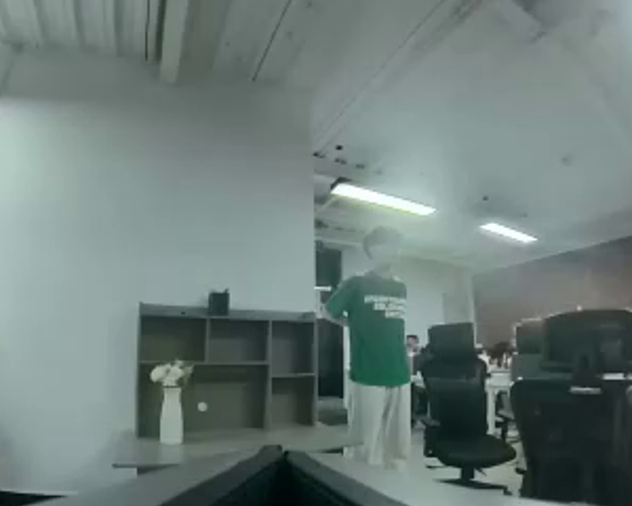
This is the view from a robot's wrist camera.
Q1. Give the depth of the point at (81,365) relative to the camera. No need to be exact.
A1. It's roughly 4 feet from the lens.

Q2. Which object, the point at (41,49) or the point at (346,163), has more distance to the camera?
A2. The more distant is the point at (346,163).

Q3. In this picture, how far from the camera is the point at (68,228)? No need to be exact.
A3. Roughly 4 feet from the viewpoint.

Q4. In this picture, how far from the camera is the point at (72,110)? No need to be exact.
A4. Close to 5 feet.

Q5. Find out if the point at (268,89) is farther than 4 feet from the camera
(yes/no)
A5. yes

